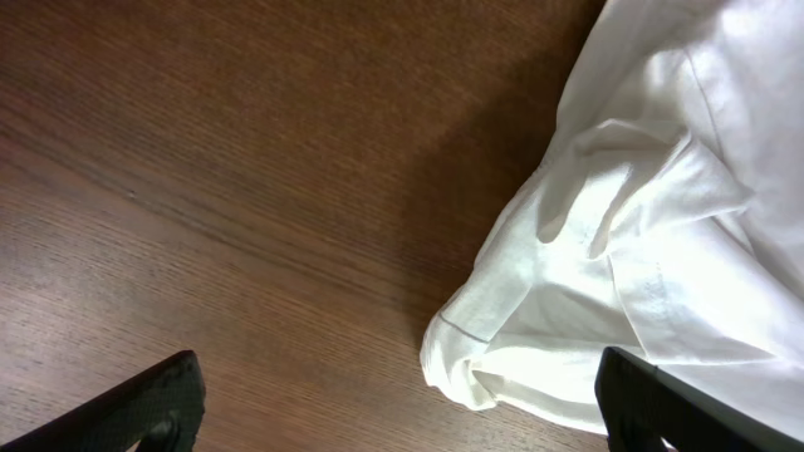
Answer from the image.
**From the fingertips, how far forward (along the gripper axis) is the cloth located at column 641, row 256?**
~76 mm

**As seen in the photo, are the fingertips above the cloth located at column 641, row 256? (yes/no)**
no

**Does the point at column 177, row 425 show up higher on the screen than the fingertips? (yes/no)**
no

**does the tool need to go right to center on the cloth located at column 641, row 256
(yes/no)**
yes

